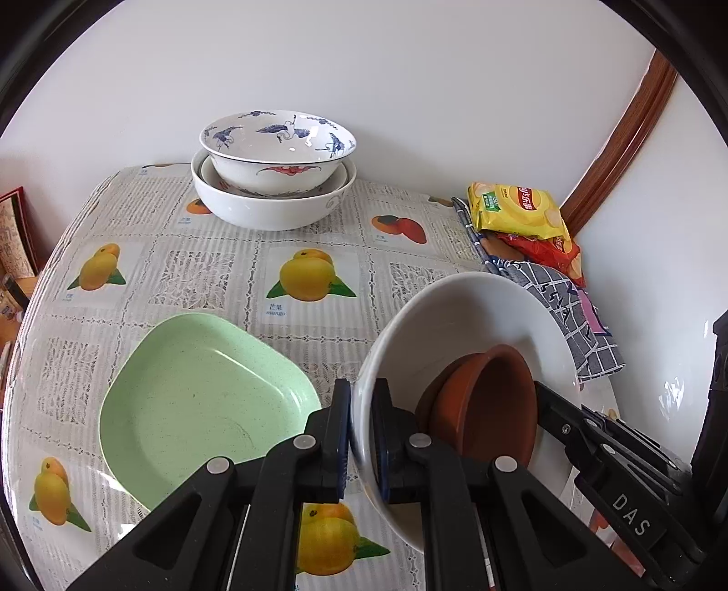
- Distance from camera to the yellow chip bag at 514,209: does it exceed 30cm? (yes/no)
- yes
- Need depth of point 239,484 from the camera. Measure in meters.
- roughly 0.063m
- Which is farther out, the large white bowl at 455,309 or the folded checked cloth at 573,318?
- the folded checked cloth
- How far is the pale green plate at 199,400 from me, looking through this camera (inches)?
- roughly 6.8in
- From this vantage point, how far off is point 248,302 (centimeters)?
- roughly 24.3cm
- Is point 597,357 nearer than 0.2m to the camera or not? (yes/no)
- no
